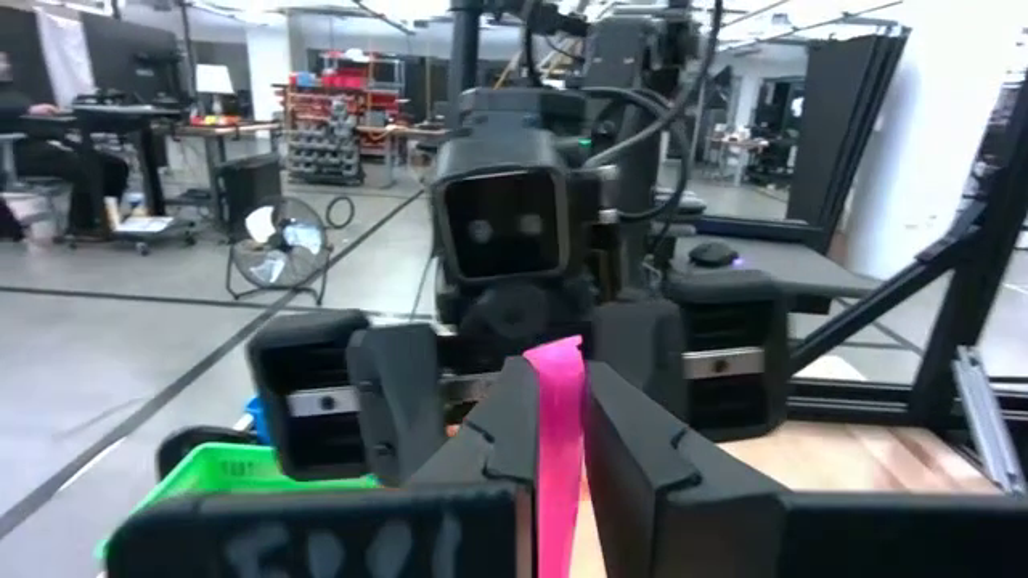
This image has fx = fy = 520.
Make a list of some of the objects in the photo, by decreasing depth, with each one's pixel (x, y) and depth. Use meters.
desk: [389, 132], 4.827 m
desk: [744, 146], 4.407 m
desk: [214, 137], 3.721 m
black box: [244, 185], 3.361 m
desk: [85, 122], 3.164 m
silver floor fan: [286, 246], 2.937 m
desk: [807, 456], 0.533 m

